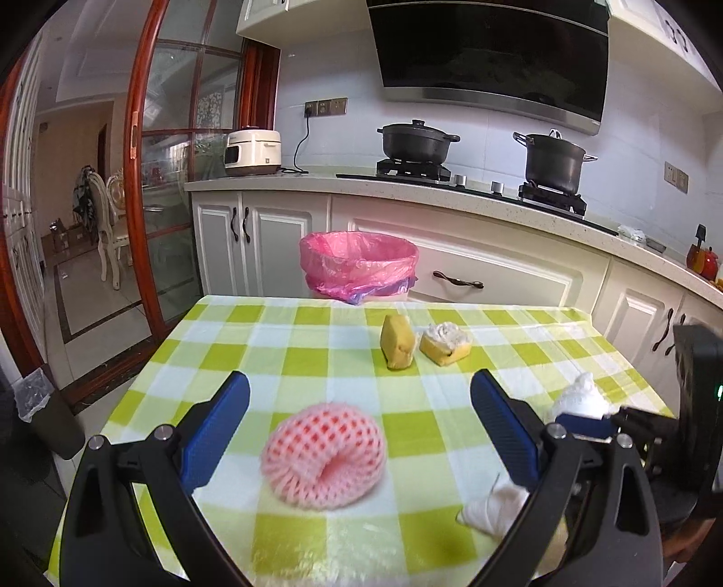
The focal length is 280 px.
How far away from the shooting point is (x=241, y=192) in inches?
34.48

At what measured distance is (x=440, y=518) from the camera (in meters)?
0.166

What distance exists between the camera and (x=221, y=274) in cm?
110.6

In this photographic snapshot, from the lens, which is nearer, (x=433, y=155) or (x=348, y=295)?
(x=348, y=295)

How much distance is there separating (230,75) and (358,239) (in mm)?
1381

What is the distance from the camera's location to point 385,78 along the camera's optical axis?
88.4 centimetres

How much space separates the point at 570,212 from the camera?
0.603m

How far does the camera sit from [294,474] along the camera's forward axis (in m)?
0.158

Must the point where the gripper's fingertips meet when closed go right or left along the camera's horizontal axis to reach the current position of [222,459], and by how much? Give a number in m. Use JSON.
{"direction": "left", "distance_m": 0.126}

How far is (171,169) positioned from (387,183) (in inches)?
44.63

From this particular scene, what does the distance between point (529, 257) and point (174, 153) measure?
1.512 meters

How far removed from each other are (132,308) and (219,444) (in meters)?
2.108

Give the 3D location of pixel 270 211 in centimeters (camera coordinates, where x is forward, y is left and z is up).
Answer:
(85.0, 29.3, 27.9)

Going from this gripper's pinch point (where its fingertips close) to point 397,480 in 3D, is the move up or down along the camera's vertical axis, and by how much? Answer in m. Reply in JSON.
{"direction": "down", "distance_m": 0.123}

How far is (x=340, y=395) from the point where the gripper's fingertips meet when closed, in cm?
18.1

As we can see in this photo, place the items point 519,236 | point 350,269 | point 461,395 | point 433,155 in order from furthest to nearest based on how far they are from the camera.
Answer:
1. point 433,155
2. point 519,236
3. point 350,269
4. point 461,395

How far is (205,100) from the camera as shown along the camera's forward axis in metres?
1.025

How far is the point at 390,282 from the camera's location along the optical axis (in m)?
0.514

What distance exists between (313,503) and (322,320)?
0.966 feet

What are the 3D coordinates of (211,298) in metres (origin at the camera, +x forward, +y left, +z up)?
(0.474, 0.281, -0.001)

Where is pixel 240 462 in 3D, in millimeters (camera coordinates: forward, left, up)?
(203, 108, -149)

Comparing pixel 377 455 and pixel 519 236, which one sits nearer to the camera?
pixel 377 455

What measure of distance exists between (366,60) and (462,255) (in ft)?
3.707

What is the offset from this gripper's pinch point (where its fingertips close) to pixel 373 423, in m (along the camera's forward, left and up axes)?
(0.053, -0.009, -0.055)

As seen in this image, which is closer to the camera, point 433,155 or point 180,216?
point 433,155

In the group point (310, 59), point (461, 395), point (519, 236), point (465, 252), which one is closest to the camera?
point (461, 395)

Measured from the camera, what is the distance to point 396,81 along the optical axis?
87.5cm
